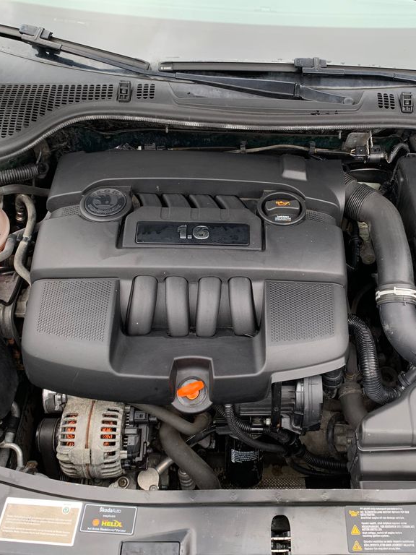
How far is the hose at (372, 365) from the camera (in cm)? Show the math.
Edge pixels: (349, 316), (388, 403)
Actual size: about 17.7 cm
Size in pixels = sqrt((388 - 349)^2 + (403 - 316)^2) = 95 px
Focal length: about 560 px
Depth = focal length * actual size / size in pixels = 560 * 17.7 / 95 = 104.3 cm
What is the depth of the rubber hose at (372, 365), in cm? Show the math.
Edge pixels: (349, 316), (388, 403)
Actual size: about 17.7 cm
Size in pixels = sqrt((388 - 349)^2 + (403 - 316)^2) = 95 px
Depth = focal length * actual size / size in pixels = 560 * 17.7 / 95 = 104.3 cm
